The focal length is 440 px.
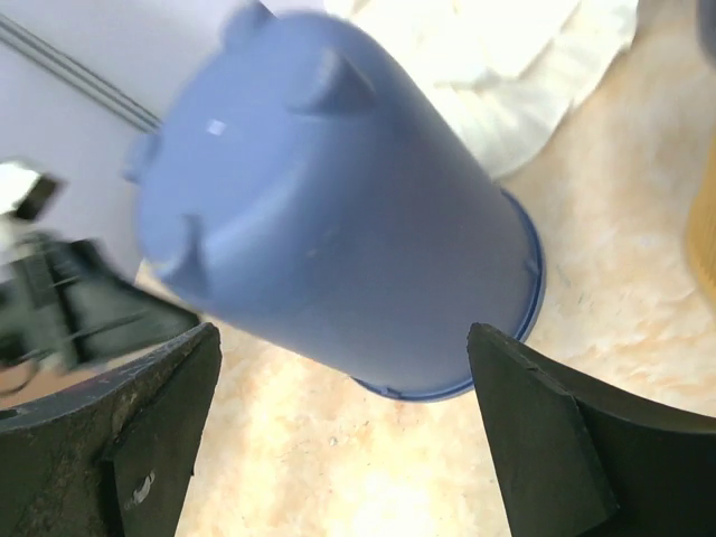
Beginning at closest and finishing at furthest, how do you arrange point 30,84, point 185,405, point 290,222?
point 185,405 < point 290,222 < point 30,84

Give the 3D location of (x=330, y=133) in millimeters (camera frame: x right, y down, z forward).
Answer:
(-13, -64, 203)

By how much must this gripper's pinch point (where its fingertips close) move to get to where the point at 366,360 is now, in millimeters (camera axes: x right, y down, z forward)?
(10, 41, 156)

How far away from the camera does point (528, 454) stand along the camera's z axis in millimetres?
101

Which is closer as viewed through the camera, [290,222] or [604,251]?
[290,222]

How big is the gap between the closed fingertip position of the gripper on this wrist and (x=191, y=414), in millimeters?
54

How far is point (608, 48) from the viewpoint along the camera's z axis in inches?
16.07

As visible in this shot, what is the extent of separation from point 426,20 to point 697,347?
0.402 meters

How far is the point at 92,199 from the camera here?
80.3cm

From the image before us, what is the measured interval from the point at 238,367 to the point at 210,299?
1.208ft

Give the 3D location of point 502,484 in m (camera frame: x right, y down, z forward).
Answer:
(0.039, 0.058, 0.118)

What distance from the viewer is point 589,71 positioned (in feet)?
1.366

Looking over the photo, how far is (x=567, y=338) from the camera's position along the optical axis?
0.358 m

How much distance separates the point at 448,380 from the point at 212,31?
652 millimetres

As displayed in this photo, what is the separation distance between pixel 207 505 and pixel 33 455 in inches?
21.01

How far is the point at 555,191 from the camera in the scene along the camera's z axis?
410 mm

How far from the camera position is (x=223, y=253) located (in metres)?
0.212

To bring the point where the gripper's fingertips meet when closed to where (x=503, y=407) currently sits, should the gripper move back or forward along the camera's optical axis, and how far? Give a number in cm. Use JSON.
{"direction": "back", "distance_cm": 3.2}

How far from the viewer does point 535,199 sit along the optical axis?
0.419 meters

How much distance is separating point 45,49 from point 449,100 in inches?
29.40

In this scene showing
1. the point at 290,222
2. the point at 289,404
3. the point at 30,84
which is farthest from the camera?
the point at 30,84

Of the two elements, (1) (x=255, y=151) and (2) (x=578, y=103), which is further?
(2) (x=578, y=103)

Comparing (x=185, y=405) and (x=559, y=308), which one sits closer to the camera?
(x=185, y=405)

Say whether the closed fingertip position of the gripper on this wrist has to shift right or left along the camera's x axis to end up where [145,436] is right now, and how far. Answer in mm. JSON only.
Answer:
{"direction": "left", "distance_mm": 42}

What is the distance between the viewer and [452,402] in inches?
15.46

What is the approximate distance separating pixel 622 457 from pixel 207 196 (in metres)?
0.209

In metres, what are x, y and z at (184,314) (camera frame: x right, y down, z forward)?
(-0.128, 0.032, 0.323)
